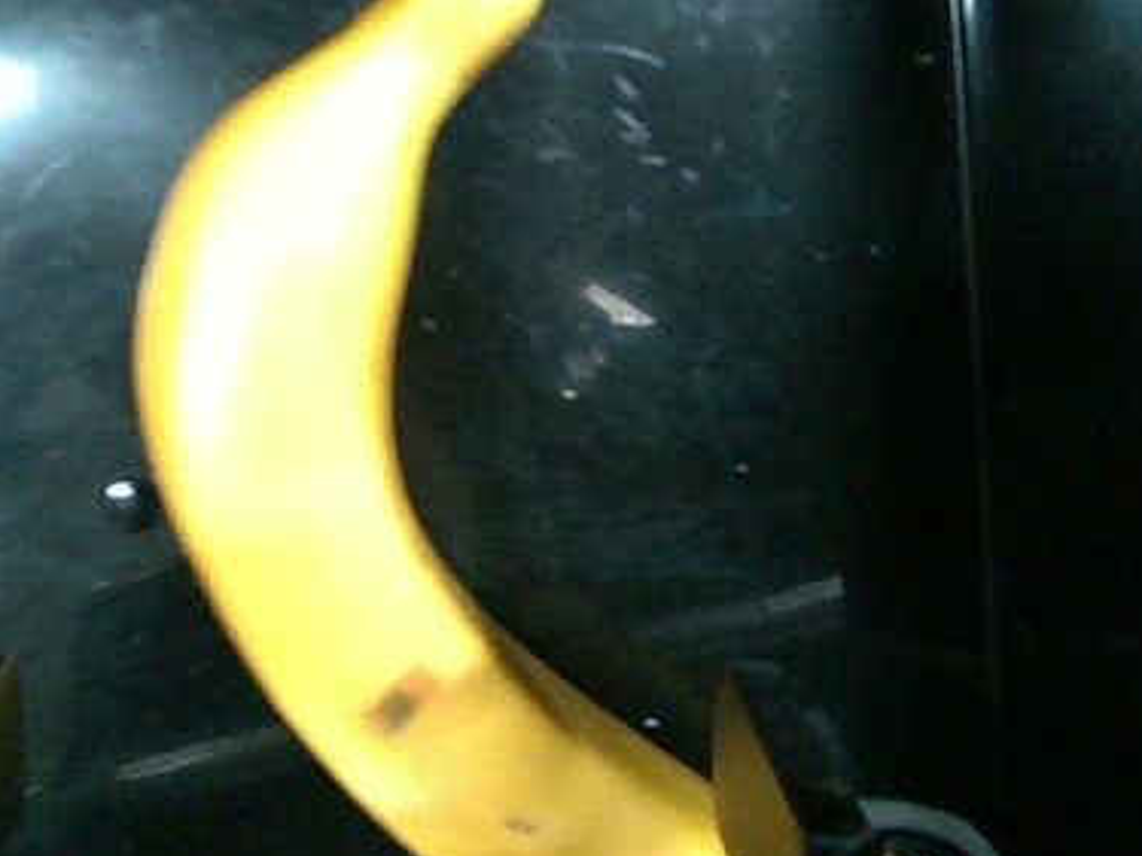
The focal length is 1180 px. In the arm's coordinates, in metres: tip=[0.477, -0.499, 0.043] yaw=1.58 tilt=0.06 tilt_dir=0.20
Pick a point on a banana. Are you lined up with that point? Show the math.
Banana: at (327, 510)
Going straight down, the gripper lands at: (369, 711)
Gap right in the picture ≈ -0.005 m
Gap up in the picture ≈ 0.029 m
Picture right, in the arm's axes = (cos(yaw), sin(yaw)) = (cos(1.58), sin(1.58)) = (-0.009, 1.000)
Picture up, in the arm's axes = (-sin(yaw), cos(yaw)) = (-1.000, -0.009)
Move = gap right * picture right + gap up * picture up = -0.005 * (-0.009, 1.000) + 0.029 * (-1.000, -0.009) = (-0.029, -0.005) m
New position = tip + move = (0.477, -0.499) + (-0.029, -0.005) = (0.448, -0.504) m
Length of the move = sqrt((-0.029)^2 + (-0.005)^2) = 0.029 m
Lined up (within 0.02 m)? 0.029 >= 0.02, so no
